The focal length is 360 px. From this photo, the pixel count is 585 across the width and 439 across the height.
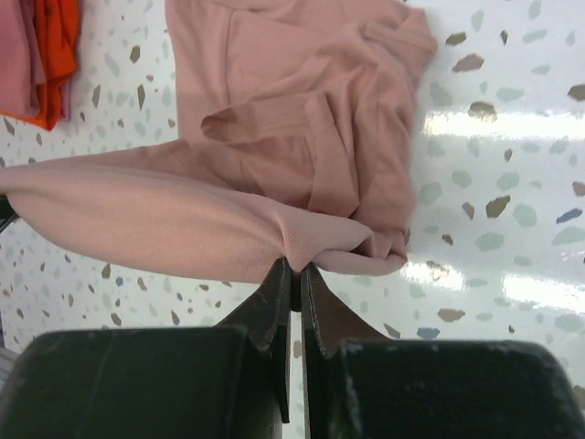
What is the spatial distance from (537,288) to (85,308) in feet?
1.785

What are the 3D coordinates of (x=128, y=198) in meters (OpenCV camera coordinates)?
(-0.079, -0.012, 0.165)

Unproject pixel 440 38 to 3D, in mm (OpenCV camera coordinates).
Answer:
(106, -140, 268)

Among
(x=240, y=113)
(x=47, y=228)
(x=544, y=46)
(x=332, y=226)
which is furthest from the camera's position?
(x=240, y=113)

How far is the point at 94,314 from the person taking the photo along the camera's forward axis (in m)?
0.500

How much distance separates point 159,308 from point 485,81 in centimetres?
41.5

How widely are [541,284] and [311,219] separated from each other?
21.9 cm

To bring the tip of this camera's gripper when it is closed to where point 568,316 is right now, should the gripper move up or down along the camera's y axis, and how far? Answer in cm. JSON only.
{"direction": "down", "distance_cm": 5.0}

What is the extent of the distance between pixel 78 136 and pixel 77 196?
339 mm

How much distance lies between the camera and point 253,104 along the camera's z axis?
321 mm

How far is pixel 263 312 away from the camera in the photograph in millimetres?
89

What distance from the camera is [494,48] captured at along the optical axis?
0.834ft

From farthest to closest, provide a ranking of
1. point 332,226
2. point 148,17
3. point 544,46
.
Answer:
point 148,17 > point 544,46 > point 332,226

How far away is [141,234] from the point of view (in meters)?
0.167

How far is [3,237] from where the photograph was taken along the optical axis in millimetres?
568

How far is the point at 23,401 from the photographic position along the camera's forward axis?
0.030m

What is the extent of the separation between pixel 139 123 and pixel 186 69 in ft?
0.297

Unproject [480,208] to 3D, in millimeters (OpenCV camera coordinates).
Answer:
(139, -12, 276)

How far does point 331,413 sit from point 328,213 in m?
0.240

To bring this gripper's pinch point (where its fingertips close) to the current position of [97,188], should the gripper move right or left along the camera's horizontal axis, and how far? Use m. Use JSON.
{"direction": "left", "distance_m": 0.096}

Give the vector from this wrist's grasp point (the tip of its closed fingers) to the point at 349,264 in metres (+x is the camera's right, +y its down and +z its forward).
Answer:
(0.024, 0.000, 0.014)

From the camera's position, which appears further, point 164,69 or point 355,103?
point 164,69

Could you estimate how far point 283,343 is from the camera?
2.56 inches

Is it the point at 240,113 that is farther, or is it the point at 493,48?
the point at 240,113

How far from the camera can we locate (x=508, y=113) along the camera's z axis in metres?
0.258

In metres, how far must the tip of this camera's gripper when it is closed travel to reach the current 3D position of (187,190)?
0.058

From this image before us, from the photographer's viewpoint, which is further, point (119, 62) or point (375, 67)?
point (119, 62)
